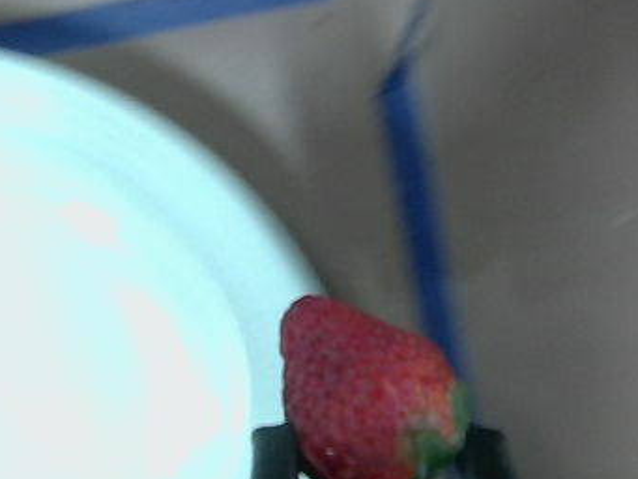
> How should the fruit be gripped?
Gently, with light pressure to avoid bruising.
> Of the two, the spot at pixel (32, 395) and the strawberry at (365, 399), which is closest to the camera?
Of the spot at pixel (32, 395) and the strawberry at (365, 399), the camera is closer to the strawberry at (365, 399).
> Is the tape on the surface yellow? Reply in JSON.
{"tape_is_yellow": false, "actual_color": "blue"}
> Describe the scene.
A strawberry with a bit of green at one end is at the bottom of the view, between the dark tips of the gripper. To the left is part of a round, pale plate-like object with a light blue tint. Blue strips of what looks like tape run across the greyish surface behind them.
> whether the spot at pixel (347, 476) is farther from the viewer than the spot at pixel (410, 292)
nope
